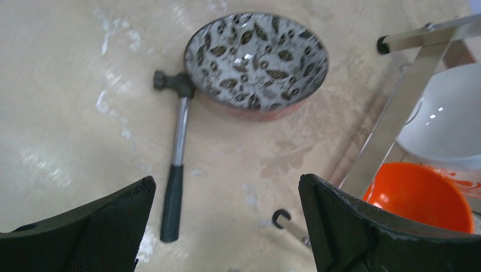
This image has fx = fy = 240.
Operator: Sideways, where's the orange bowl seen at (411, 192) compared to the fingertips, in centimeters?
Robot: To be in line with the orange bowl seen at (411, 192), the fingertips should slide 18.5 centimeters right.
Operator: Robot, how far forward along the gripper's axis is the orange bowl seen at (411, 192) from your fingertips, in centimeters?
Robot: The along-axis distance from the fingertips to the orange bowl seen at (411, 192) works out to 4.8 centimeters.
